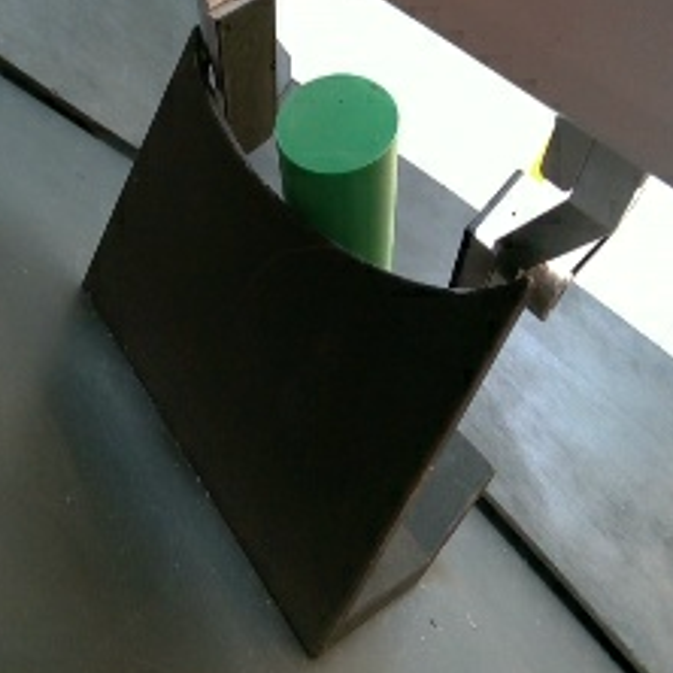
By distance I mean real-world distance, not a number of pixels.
Measured point to point, the point at column 183, row 504 and the point at column 286, row 598 are 3 centimeters apart.
The camera is separated from the point at column 153, row 477 by 11 centimeters.
The camera is separated from the point at column 334, row 616 by 10 centimeters.
Along the camera's viewing axis, the point at column 286, row 598 is 11 centimeters out.
The image puts the point at column 34, row 647 at a depth of 6 centimeters.
Measured point to point, the point at column 153, row 477 and the point at column 34, row 647 are 5 centimeters apart.
Ranking the point at column 386, row 183 and the point at column 529, row 407 by depth, the farther comes out as the point at column 529, row 407.
